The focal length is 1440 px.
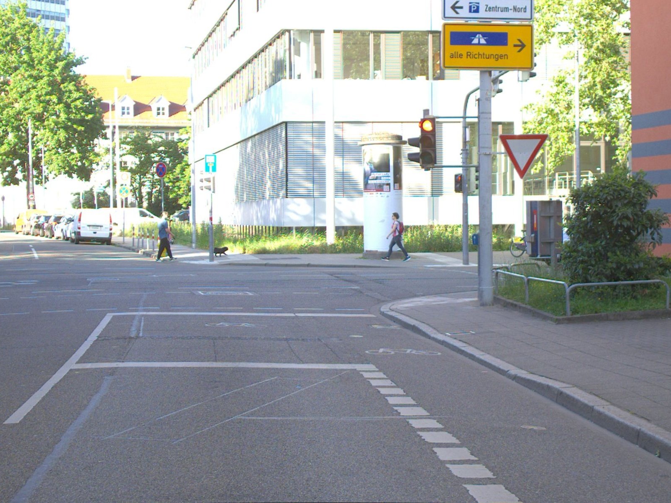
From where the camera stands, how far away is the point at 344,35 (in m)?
54.9

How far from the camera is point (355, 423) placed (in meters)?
10.9

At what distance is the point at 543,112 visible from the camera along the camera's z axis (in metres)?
49.8

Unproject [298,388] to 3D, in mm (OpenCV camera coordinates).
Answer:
(-335, 1251, 13173)

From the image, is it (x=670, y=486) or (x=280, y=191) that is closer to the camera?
(x=670, y=486)

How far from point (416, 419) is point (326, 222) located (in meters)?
47.7

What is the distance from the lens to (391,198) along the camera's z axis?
157 feet

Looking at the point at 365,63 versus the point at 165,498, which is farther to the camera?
the point at 365,63

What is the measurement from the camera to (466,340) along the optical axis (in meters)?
18.5

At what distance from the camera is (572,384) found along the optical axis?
13.1 metres

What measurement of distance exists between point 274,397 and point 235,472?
366cm

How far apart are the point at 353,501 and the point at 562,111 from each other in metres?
42.6

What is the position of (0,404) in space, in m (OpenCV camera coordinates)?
(-2.81, 1.27, 12.00)

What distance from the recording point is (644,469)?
907 cm

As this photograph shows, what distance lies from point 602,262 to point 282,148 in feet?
143

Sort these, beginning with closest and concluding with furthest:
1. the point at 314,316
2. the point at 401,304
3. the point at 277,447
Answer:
1. the point at 277,447
2. the point at 314,316
3. the point at 401,304

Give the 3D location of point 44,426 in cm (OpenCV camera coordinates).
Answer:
(-215, 128, 1059)

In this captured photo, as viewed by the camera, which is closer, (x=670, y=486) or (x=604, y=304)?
(x=670, y=486)

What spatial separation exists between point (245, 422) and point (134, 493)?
9.49 ft

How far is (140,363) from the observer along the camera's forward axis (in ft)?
49.6

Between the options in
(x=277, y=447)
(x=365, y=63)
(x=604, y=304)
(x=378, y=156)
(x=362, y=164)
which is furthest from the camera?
(x=365, y=63)

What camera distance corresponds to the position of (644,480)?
8769mm

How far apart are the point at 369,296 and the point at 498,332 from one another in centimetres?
895
